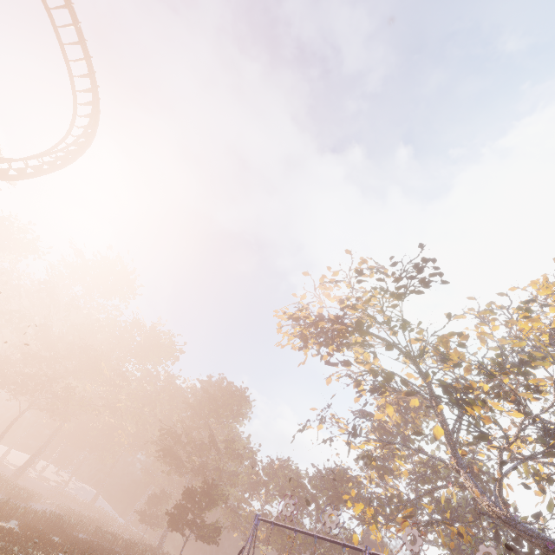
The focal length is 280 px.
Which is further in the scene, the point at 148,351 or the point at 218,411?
the point at 148,351

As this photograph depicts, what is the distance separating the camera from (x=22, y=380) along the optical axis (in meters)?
42.3

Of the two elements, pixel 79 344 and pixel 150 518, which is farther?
pixel 79 344

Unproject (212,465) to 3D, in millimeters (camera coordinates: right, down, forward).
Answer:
(-12179, 35393, 52312)

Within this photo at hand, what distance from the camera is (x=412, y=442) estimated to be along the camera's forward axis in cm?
4241

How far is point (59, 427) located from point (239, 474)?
120 feet

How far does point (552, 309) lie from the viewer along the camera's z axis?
29156 mm

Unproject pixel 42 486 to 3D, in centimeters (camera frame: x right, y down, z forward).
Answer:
(-4903, 4359, 5800)

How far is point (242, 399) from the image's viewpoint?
179ft

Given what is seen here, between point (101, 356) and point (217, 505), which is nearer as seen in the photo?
point (217, 505)

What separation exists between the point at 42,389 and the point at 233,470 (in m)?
33.4

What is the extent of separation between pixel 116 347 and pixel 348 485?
50835 millimetres

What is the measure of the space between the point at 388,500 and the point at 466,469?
21.2 metres

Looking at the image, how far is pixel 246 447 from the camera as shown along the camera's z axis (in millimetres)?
52156

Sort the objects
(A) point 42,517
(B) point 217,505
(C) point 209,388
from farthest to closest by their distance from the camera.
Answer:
1. (C) point 209,388
2. (B) point 217,505
3. (A) point 42,517

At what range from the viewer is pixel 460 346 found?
56.9 ft

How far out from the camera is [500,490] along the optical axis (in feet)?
57.8

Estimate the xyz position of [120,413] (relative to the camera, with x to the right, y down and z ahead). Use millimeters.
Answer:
(-33393, 28794, 58875)

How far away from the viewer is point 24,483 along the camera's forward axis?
54.4 m

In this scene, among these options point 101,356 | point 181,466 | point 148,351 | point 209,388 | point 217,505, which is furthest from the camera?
point 209,388

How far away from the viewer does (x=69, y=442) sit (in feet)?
224

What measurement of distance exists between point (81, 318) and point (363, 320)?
71.3 meters

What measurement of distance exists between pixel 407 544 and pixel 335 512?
320cm
